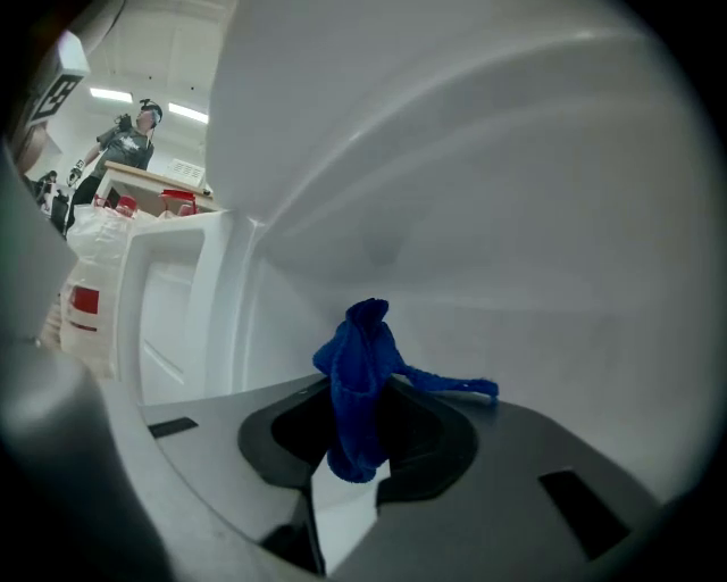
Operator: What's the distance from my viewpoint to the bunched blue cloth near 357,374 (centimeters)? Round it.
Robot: Depth: 9cm.
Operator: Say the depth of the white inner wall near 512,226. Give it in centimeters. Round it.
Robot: The depth is 11cm.
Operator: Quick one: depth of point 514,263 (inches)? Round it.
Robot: The depth is 5in.
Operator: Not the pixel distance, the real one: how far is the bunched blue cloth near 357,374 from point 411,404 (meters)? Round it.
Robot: Roughly 0.03m.
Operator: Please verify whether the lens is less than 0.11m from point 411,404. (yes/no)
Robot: Yes.
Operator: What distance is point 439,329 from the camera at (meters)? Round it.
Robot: 0.16m or so.
